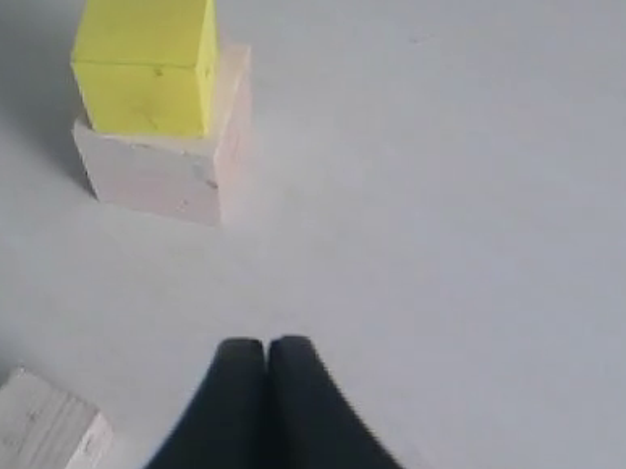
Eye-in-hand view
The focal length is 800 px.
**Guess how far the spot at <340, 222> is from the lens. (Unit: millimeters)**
Roughly 492 mm from the viewpoint.

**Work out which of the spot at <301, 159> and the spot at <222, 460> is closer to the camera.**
Looks like the spot at <222, 460>.

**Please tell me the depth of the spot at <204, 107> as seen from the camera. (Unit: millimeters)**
I'd estimate 407 mm.

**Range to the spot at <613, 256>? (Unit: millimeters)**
I'd estimate 490 mm.

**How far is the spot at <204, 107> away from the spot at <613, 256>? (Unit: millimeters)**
My estimate is 259 mm.

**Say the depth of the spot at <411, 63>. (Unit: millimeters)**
546 mm.

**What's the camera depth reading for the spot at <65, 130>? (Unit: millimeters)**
Estimated at 514 mm.

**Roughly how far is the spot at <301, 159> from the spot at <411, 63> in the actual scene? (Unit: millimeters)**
They're about 109 mm apart.

